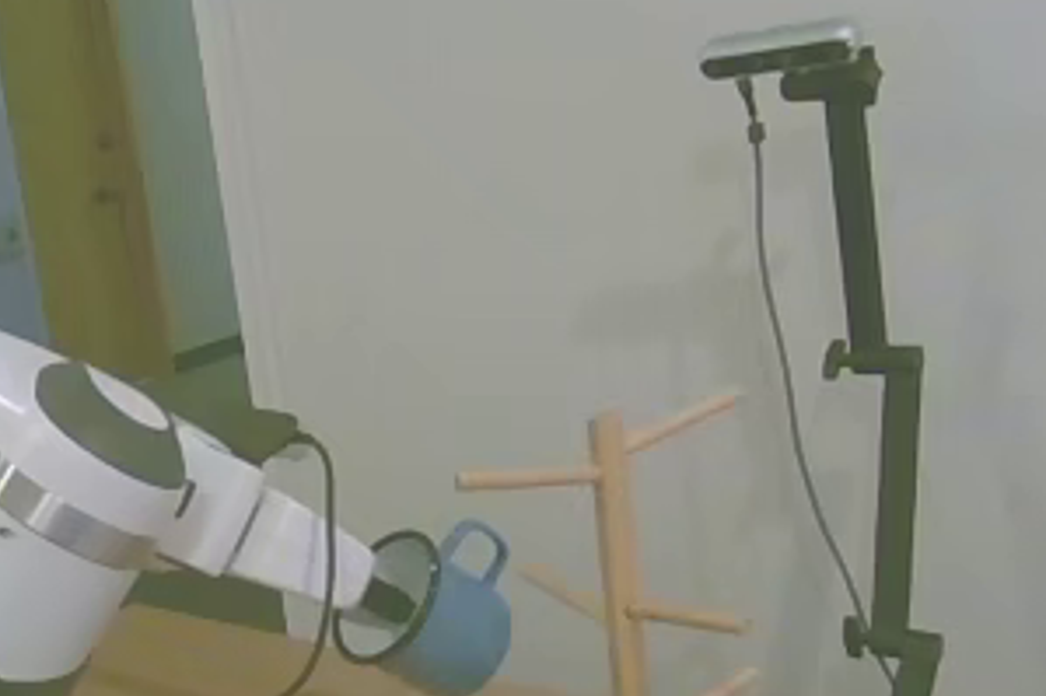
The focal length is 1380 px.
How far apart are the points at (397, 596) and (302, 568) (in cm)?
15.5
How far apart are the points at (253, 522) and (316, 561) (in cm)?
4.0
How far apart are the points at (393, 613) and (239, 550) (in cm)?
17.6
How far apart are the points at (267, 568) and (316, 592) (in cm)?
3.2
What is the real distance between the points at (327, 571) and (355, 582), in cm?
1.9
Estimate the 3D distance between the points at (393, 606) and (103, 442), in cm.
30.1
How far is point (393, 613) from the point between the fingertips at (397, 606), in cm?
1.2
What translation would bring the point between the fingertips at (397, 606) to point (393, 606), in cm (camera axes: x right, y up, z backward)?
-0.3, 0.1, 1.3
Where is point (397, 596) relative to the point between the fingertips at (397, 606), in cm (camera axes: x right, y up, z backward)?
0.0, 0.8, 1.2
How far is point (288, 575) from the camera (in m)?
0.743
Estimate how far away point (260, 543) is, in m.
0.740
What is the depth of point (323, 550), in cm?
75.0
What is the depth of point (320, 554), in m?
0.749
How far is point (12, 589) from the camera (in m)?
0.647
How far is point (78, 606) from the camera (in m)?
0.660
